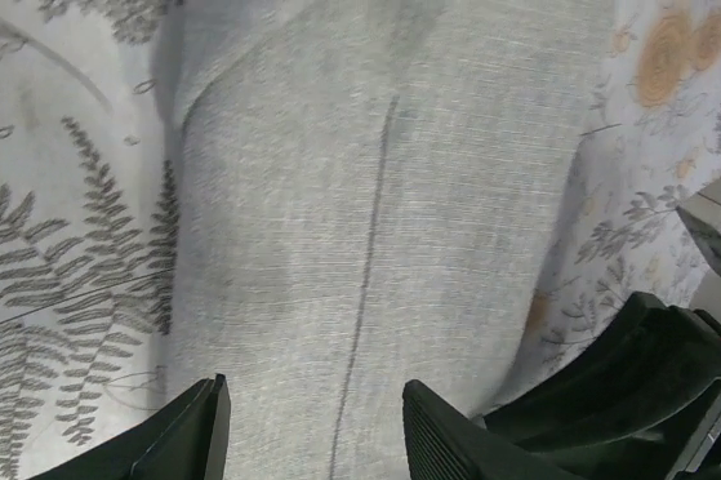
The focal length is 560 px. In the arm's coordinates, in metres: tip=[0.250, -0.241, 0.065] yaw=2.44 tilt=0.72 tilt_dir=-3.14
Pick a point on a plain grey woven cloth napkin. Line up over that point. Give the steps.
Plain grey woven cloth napkin: at (379, 112)
Spot straight below the gripper: (247, 332)
Error right in the picture ~ 0.054 m
Error up in the picture ~ 0.064 m
Picture right, in the arm's axes = (cos(yaw), sin(yaw)) = (cos(2.44), sin(2.44)) = (-0.764, 0.645)
Picture up, in the arm's axes = (-sin(yaw), cos(yaw)) = (-0.645, -0.764)
Move = error right * picture right + error up * picture up = 0.054 * (-0.764, 0.645) + 0.064 * (-0.645, -0.764) = (-0.083, -0.014) m
New position = tip + move = (0.250, -0.241) + (-0.083, -0.014) = (0.167, -0.255) m
Length of the move = sqrt((-0.083)**2 + (-0.014)**2) = 0.084 m
Lined up already (within 0.02 m)? 0.084 >= 0.02, so no
